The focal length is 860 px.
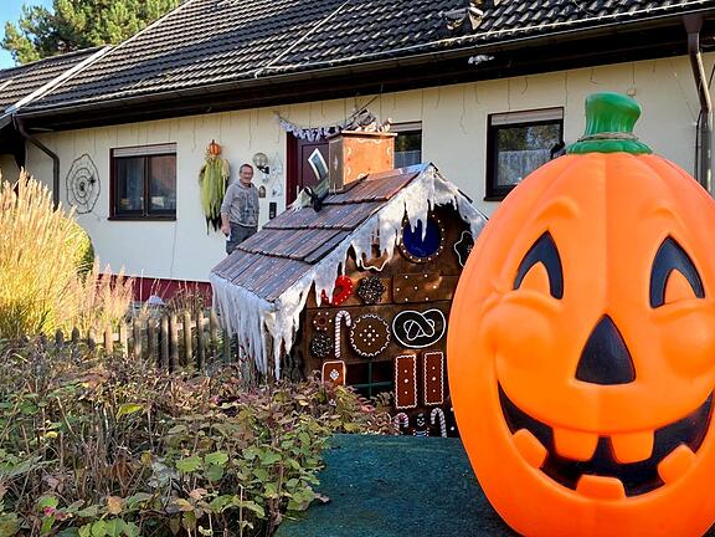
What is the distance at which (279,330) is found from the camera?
4.08 m

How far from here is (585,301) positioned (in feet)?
6.81

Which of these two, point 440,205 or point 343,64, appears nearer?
point 440,205

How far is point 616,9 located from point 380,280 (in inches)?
184

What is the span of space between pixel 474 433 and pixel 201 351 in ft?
14.6

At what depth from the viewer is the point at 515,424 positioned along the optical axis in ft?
7.24

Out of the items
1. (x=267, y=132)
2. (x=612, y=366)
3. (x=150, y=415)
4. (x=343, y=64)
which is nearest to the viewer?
(x=612, y=366)

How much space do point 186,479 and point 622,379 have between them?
1313mm

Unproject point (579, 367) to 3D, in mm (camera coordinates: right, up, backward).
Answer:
(540, -241, -2064)

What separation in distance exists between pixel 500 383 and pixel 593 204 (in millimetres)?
518

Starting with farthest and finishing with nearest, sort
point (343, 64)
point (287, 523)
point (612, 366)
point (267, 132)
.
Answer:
point (267, 132), point (343, 64), point (287, 523), point (612, 366)

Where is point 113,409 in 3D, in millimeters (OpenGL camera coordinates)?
(-950, -550, -3389)

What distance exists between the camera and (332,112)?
10715 millimetres

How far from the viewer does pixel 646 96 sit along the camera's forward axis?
307 inches

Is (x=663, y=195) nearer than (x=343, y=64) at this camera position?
Yes

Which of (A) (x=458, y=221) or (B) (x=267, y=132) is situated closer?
(A) (x=458, y=221)

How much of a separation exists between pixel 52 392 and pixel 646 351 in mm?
2409

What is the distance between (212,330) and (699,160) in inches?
174

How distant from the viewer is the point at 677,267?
2.09 m

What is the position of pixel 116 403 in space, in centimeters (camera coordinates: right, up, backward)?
(-98, -55, -352)

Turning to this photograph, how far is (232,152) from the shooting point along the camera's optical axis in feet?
39.7

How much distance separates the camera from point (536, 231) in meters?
2.22

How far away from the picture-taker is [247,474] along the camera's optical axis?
259 centimetres
